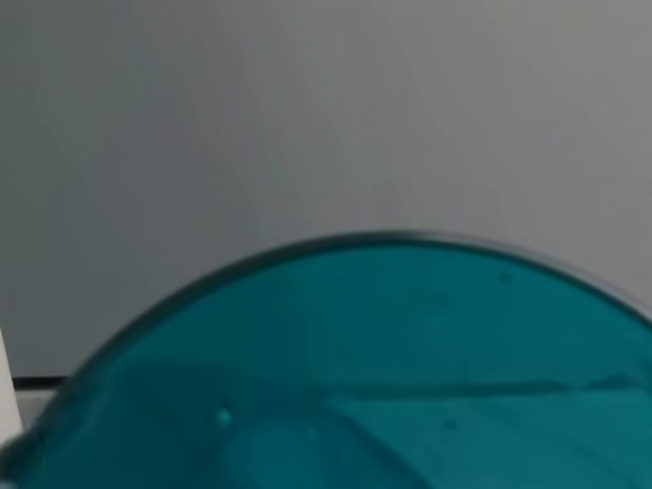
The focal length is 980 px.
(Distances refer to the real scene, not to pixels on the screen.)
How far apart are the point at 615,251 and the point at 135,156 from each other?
21.1 cm

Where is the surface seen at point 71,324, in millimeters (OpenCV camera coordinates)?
(-119, 38, 465)

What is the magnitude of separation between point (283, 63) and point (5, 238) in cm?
16.1

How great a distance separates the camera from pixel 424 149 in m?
0.397

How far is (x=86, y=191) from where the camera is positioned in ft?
1.488

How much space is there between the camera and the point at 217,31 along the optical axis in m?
0.419

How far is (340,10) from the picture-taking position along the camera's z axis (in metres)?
0.398

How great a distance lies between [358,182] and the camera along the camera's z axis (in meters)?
0.411

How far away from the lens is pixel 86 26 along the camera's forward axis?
43.5 centimetres

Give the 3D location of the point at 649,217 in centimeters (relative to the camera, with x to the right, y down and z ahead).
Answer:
(12.2, -1.0, 36.9)

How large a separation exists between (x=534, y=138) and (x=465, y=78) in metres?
0.036

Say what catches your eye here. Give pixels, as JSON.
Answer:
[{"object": "teal cup", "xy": [387, 484]}]

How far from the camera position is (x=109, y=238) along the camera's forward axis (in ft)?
1.494

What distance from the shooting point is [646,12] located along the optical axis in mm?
355

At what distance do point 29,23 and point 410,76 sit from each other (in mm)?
171
